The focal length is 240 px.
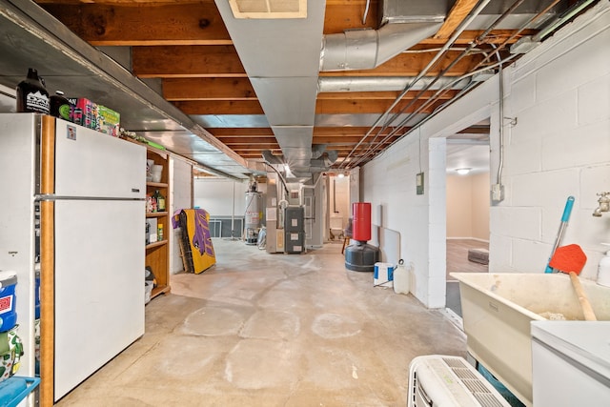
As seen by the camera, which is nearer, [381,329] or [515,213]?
[515,213]

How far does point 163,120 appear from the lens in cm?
243

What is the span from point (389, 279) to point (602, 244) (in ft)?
8.39

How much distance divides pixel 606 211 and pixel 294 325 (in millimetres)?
2257

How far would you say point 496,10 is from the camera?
3.95ft

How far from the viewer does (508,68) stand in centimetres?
164

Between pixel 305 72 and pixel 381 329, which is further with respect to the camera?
pixel 381 329

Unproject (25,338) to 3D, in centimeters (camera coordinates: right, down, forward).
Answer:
(-157, 76, 134)

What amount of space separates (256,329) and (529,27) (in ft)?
9.62

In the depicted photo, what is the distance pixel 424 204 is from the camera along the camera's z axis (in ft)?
9.30

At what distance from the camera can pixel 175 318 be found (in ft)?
8.22

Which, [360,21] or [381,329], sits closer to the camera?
[360,21]

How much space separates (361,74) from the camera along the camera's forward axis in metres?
1.85

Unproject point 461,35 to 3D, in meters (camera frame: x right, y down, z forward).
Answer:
(0.95, -1.01, 1.43)

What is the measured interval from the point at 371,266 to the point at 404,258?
2.98 feet

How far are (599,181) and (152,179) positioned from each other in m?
3.63

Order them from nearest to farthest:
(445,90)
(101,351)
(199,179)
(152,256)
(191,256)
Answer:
1. (101,351)
2. (445,90)
3. (152,256)
4. (191,256)
5. (199,179)

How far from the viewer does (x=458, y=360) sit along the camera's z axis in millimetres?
1089

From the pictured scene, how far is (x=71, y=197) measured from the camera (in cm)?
149

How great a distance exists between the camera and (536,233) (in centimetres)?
145

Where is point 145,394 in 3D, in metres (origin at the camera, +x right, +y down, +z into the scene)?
(-1.01, 1.21, 1.50)

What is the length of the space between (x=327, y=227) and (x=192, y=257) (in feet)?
14.8

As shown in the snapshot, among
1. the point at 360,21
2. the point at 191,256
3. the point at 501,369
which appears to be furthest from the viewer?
the point at 191,256
